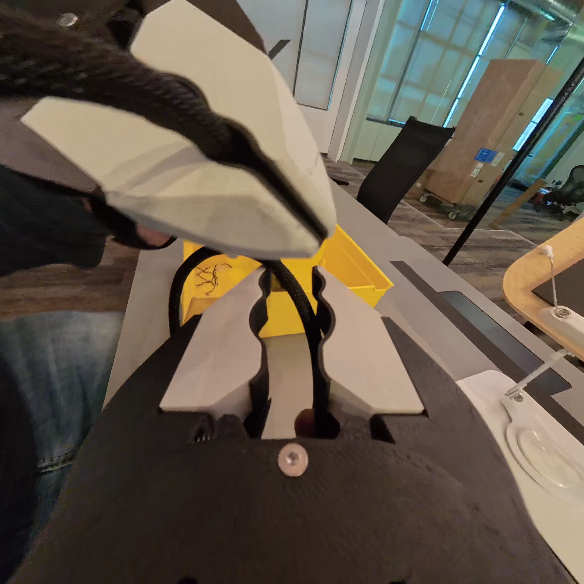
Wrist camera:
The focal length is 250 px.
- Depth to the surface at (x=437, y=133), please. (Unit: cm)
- approx. 100.2 cm
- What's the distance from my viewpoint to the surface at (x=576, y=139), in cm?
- approx. 427.5 cm
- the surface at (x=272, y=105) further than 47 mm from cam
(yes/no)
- yes
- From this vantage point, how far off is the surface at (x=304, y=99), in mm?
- approx. 4394 mm
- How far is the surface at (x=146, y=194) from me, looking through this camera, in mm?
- approx. 60 mm
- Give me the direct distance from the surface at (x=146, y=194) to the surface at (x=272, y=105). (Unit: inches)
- approx. 1.6 in
